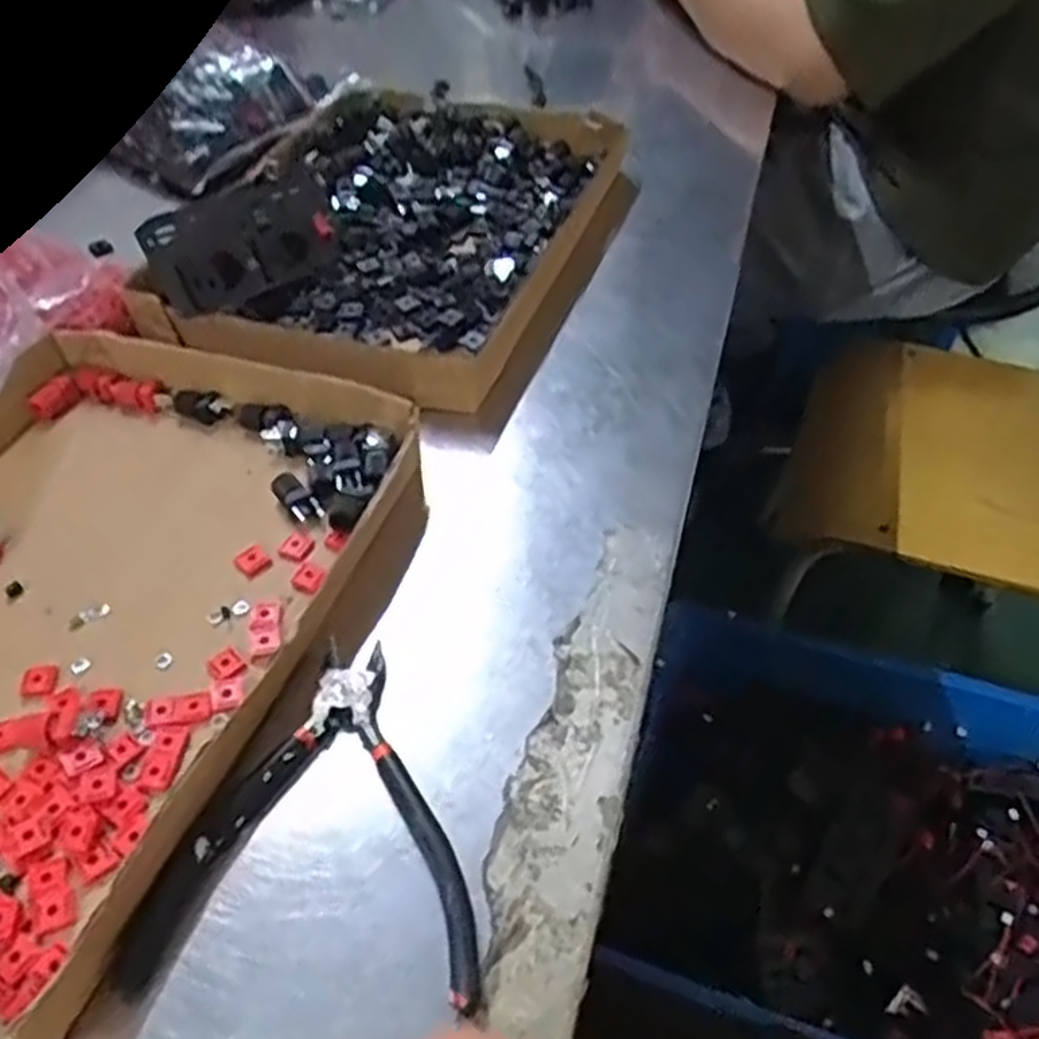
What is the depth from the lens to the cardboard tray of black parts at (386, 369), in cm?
60.7
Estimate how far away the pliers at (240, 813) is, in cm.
34.6
